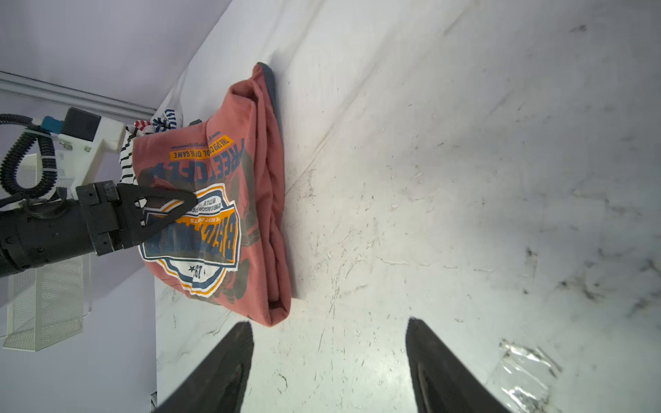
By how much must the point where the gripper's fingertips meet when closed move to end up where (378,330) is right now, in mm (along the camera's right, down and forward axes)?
(37, 35, 70)

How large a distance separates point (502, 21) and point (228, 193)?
10.14 inches

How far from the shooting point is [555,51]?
0.345 ft

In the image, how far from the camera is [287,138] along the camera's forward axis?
0.234m

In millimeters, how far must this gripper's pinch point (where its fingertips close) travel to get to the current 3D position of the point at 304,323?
135

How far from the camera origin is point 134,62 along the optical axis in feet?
1.543

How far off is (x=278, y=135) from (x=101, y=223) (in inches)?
7.74

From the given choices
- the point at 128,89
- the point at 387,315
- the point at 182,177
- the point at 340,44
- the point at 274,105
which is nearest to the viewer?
the point at 387,315

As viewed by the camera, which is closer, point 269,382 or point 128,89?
point 269,382

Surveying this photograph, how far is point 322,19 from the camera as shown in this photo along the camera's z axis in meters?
0.202

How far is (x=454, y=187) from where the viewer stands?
0.133m

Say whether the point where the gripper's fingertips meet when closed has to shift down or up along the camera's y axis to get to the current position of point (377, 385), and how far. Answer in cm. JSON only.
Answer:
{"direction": "down", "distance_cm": 7.2}

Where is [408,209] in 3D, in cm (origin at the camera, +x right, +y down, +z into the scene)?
(5.3, 0.5, 15.0)

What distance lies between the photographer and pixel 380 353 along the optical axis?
6.43 inches

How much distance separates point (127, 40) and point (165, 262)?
392 millimetres

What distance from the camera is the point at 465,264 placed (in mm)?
129

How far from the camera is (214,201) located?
281 millimetres

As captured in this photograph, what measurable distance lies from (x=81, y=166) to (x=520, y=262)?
39.7 cm

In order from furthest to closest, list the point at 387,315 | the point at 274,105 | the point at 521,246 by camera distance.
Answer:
the point at 274,105, the point at 387,315, the point at 521,246

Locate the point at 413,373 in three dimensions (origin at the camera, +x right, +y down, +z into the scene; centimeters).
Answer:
(3.3, 6.2, 8.8)

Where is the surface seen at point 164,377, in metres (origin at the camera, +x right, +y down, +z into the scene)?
(-0.379, 0.383, 0.539)

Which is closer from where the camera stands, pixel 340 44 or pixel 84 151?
pixel 340 44

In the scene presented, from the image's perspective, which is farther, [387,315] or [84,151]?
[84,151]

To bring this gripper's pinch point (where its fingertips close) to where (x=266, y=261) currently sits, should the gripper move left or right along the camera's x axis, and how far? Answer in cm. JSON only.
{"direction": "left", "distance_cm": 5.7}

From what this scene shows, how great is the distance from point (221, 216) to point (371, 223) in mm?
181

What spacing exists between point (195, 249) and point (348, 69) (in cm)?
26.1

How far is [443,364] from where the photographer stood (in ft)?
0.225
